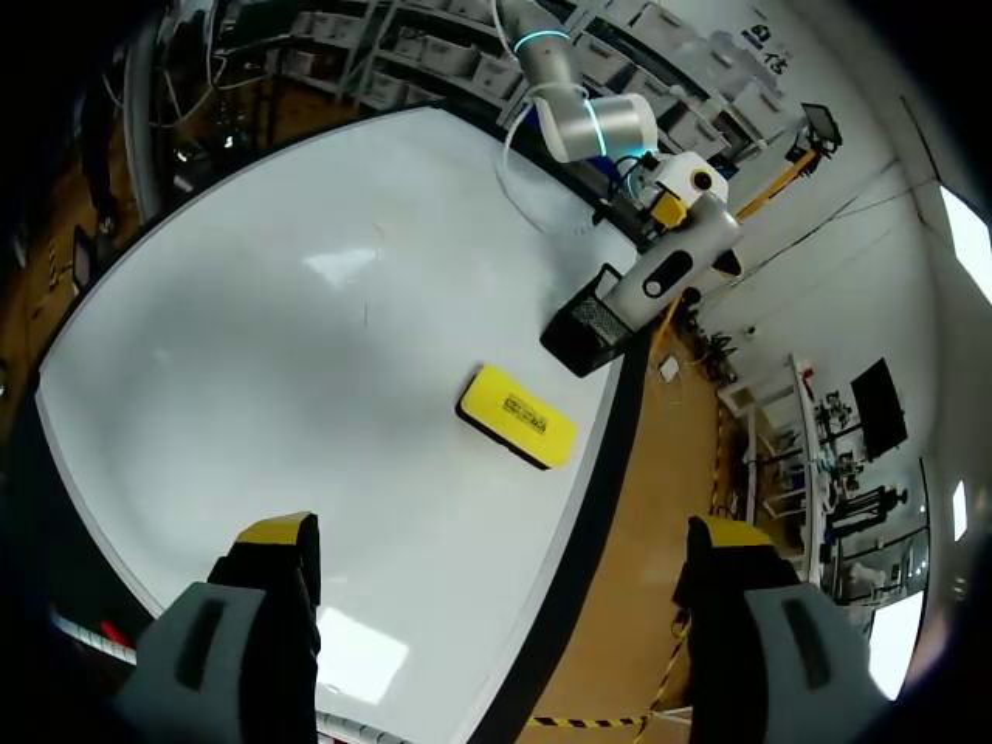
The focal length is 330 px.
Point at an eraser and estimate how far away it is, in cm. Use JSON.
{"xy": [515, 416], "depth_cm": 28.6}
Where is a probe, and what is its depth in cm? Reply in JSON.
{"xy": [678, 261], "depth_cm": 23.6}
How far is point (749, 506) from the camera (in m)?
1.614
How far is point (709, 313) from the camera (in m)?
2.342
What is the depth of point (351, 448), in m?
0.232
